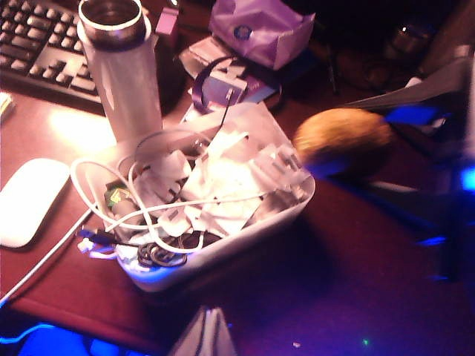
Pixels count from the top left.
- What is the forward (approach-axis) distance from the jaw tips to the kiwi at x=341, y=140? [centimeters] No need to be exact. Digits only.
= 15
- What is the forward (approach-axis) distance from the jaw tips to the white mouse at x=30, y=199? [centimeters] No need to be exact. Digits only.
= 27
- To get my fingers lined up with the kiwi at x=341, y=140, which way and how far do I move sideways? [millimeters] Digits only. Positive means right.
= +75
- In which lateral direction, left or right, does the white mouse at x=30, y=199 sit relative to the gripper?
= left
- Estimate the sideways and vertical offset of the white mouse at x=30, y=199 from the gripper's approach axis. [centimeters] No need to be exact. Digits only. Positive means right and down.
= -24, +13
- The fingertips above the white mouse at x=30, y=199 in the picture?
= no
